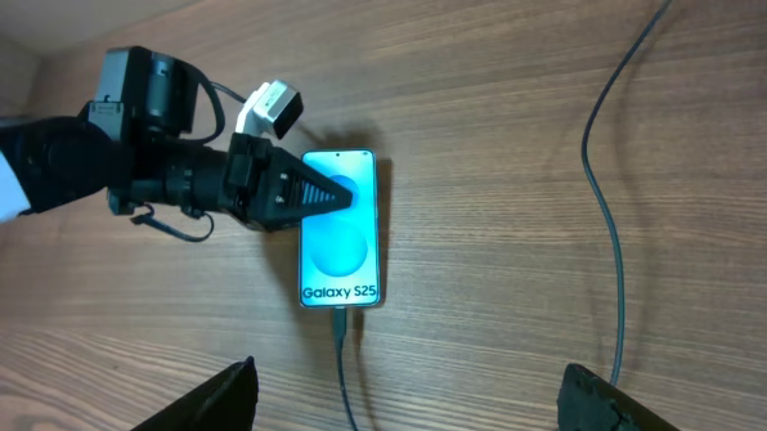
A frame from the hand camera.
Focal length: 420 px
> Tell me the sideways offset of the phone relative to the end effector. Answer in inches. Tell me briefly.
Roughly 2.4 inches to the left for the phone.
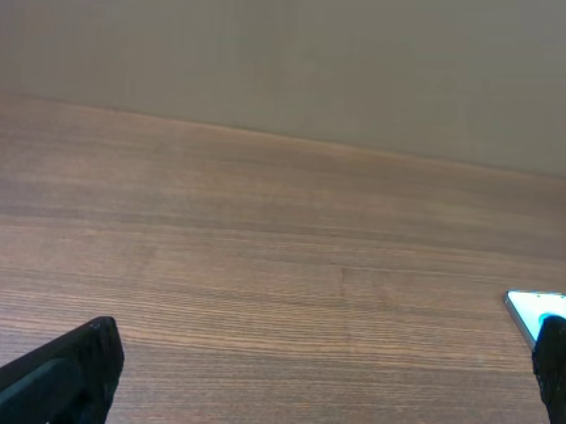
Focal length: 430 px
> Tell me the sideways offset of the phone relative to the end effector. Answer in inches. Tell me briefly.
Roughly 7.2 inches to the right for the phone.
